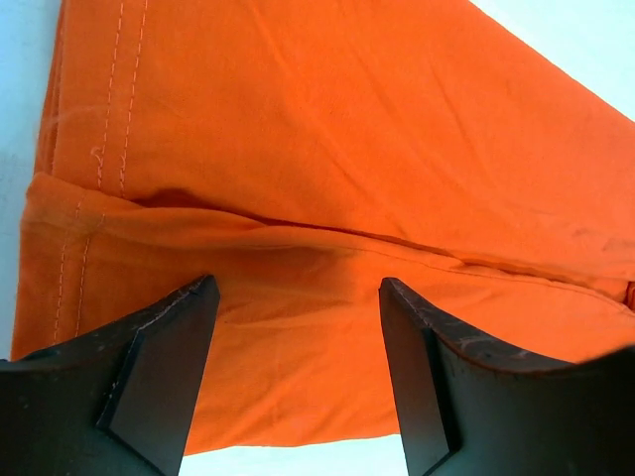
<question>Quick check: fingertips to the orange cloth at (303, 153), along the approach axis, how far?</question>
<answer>4.0 centimeters</answer>
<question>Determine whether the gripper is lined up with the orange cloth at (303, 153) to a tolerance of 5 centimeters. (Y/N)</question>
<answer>Y</answer>
